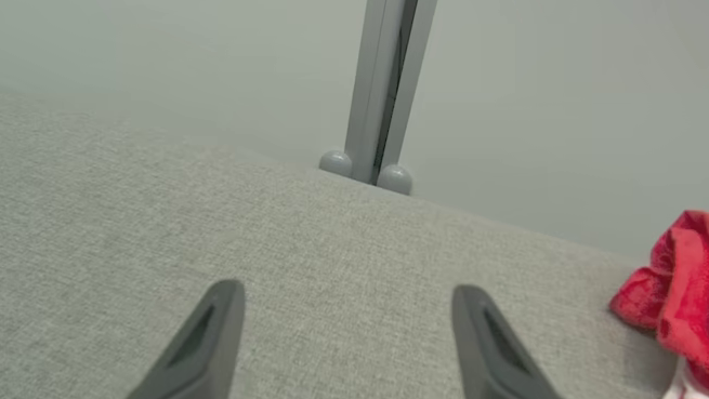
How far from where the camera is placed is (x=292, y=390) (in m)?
0.162

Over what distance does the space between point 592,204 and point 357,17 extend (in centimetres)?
30.4

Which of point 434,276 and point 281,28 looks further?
point 281,28

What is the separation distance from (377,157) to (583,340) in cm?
42.0

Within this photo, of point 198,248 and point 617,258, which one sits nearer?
point 198,248

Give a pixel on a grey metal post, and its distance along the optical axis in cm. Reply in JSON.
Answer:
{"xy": [401, 26], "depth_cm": 54.5}

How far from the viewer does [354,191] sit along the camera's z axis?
303mm

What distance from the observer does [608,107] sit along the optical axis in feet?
1.662

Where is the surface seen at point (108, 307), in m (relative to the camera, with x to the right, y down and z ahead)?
(-0.086, 0.038, 0.180)

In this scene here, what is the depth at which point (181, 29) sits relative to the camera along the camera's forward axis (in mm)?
599

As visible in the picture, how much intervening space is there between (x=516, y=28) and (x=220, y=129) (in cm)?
34.4

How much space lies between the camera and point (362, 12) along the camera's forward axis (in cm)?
53.7

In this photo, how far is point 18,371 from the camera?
0.151 meters

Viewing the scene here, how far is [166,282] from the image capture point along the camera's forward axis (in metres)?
0.197

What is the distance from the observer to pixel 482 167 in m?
0.571

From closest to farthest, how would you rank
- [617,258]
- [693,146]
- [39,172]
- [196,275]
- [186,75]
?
[196,275] < [39,172] < [617,258] < [693,146] < [186,75]

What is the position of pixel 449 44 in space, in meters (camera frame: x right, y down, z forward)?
(0.090, -0.146, 0.527)
